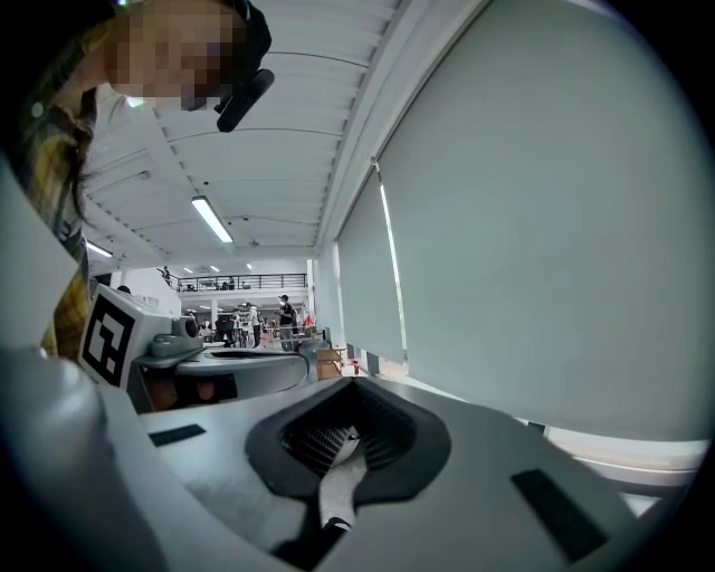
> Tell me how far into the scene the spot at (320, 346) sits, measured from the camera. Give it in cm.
Approximately 255.5 centimetres.
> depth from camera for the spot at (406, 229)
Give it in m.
It's 1.089 metres away.
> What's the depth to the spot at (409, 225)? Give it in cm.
Roughly 104.8 centimetres from the viewpoint.
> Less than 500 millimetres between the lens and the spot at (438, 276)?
no
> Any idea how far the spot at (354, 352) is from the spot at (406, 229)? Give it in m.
Best guess: 1.999 metres.
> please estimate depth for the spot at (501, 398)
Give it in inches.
Close to 18.7 inches.
